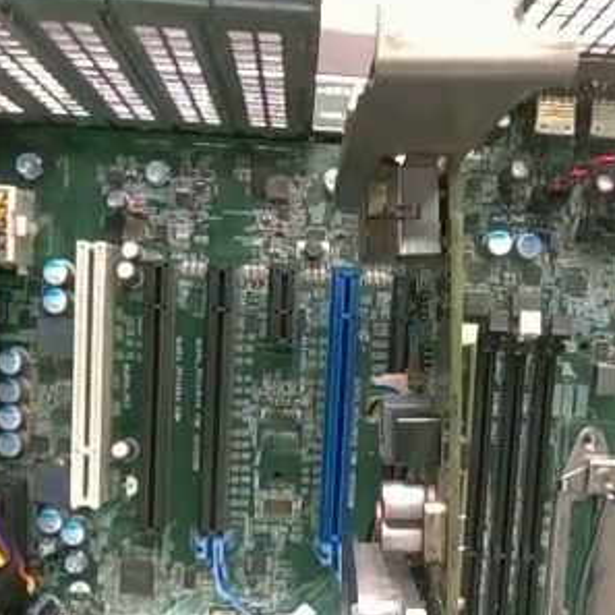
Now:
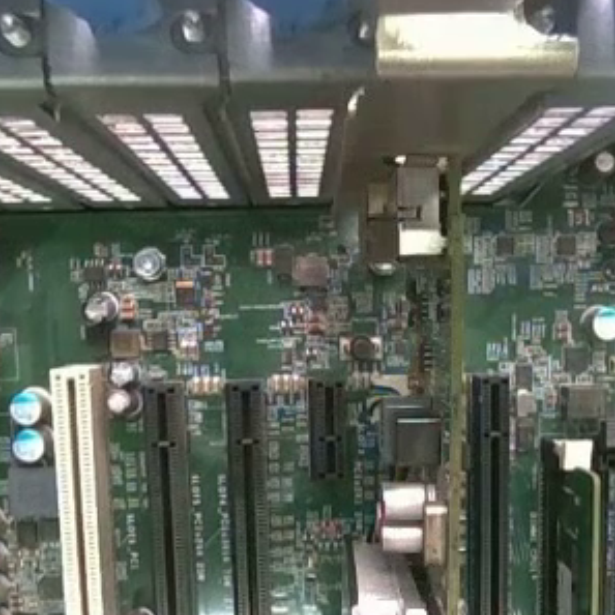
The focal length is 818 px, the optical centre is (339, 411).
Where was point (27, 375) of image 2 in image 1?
[58, 249]
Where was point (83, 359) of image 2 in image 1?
[102, 239]
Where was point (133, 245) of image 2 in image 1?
[146, 158]
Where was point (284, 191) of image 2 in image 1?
[261, 122]
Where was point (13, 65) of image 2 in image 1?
out of view
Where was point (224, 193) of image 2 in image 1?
[217, 120]
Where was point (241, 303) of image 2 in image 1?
[224, 208]
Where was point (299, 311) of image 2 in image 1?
[267, 218]
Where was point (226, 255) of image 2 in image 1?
[216, 171]
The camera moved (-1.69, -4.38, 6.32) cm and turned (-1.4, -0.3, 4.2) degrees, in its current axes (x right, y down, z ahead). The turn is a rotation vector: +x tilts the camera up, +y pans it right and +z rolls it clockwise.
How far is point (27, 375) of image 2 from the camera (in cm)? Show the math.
Match in image 1: (58, 249)
Lens distortion: small
Without the rotation = (58, 249) rotated by (1.4, 0.3, -4.2) degrees = (50, 249)
Parallax in y = 249 - 375 = -126 px
Pixels from centre = 249 - 411 = -162 px
Depth = (focal length × move down - pixels from centre × move ahead) / parallax = (818 × (-4.38) - (-162) × 6.32) / (-126) = (-3582.84 - (-1023.84)) / (-126) = -2559 / (-126) = 20.3 cm
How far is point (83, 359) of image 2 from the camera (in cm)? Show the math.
Match in image 1: (102, 239)
Lens distortion: small
Without the rotation = (102, 239) rotated by (1.4, 0.3, -4.2) degrees = (93, 236)
Parallax in y = 236 - 359 = -123 px
Pixels from centre = 236 - 411 = -175 px
Depth = (focal length × move down - pixels from centre × move ahead) / parallax = (818 × (-4.38) - (-175) × 6.32) / (-123) = (-3582.84 - (-1106)) / (-123) = -2476.84 / (-123) = 20.1 cm
